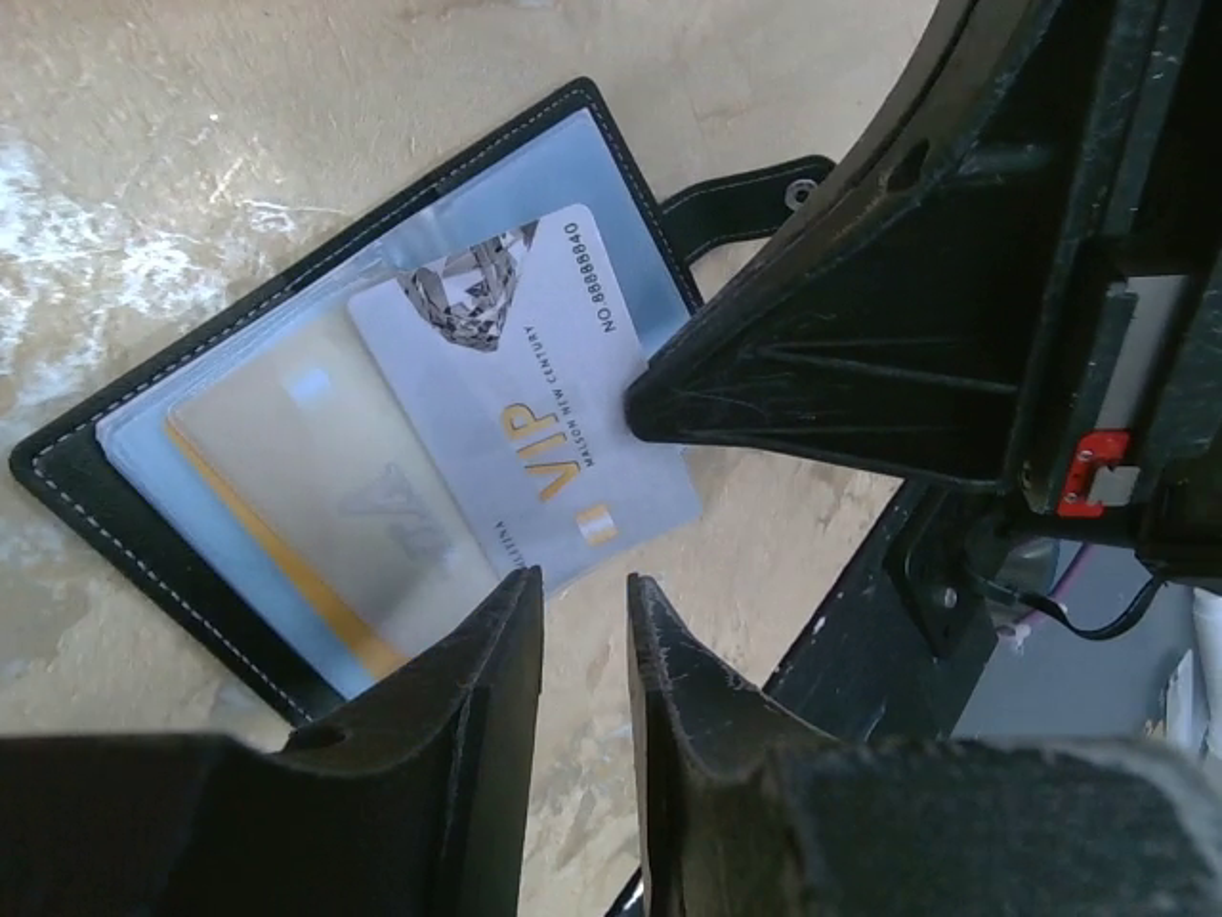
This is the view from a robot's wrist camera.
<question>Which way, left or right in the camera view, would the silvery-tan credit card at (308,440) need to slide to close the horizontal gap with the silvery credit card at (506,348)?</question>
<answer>right</answer>
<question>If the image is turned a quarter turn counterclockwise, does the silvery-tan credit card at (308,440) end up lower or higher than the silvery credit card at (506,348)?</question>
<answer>lower</answer>
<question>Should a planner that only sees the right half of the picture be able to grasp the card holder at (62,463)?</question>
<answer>no</answer>
